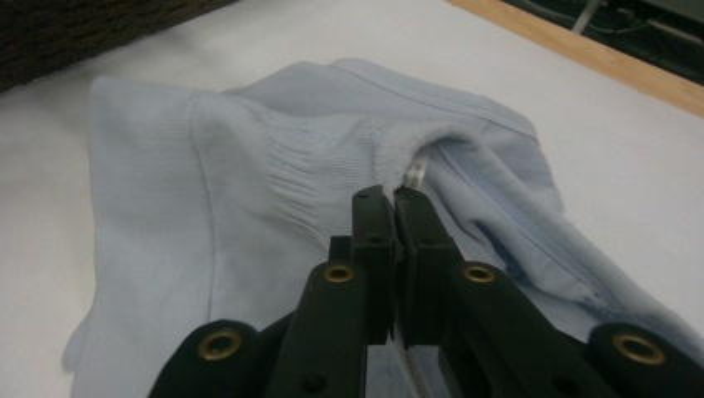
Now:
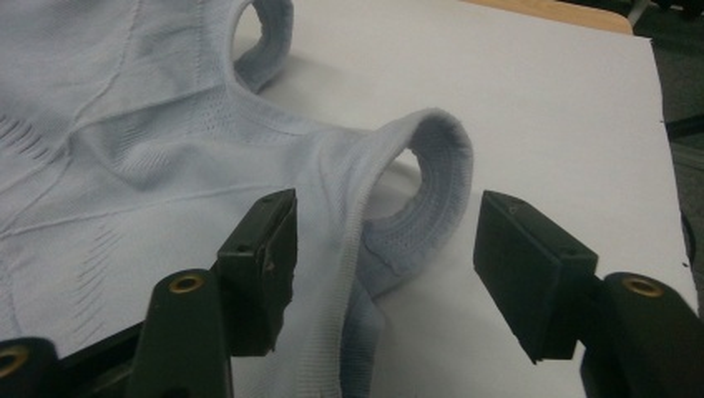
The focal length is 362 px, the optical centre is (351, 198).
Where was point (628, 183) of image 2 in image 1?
out of view
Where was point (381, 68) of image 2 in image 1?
[570, 180]
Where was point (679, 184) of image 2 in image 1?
out of view
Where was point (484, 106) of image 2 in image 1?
[697, 268]
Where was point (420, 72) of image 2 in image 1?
[617, 197]
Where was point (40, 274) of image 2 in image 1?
hidden
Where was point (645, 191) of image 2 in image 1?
out of view
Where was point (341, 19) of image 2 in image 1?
[526, 101]
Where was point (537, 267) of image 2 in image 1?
on the gripper
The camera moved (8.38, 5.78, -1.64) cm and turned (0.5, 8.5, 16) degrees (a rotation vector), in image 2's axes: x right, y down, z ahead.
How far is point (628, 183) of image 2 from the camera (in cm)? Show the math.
Same point in image 1: out of view, so can't triangulate
Depth: about 22.5 cm
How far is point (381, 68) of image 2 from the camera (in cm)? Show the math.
Same point in image 1: (570, 180)
Lens distortion: small
With the camera's turn undone = (570, 180) rotated by (-0.5, -8.5, -16) degrees = (491, 136)
Disparity in x = 491 - 381 = 110 px
Pixels from centre = 491 - 351 = 140 px
Depth = (focal length * move right - pixels from centre * move ahead) / disparity = (362 * 8.38 - 140 * (-1.64)) / 110 = (3033.56 - (-229.6)) / 110 = 3263.16 / 110 = 29.7 cm
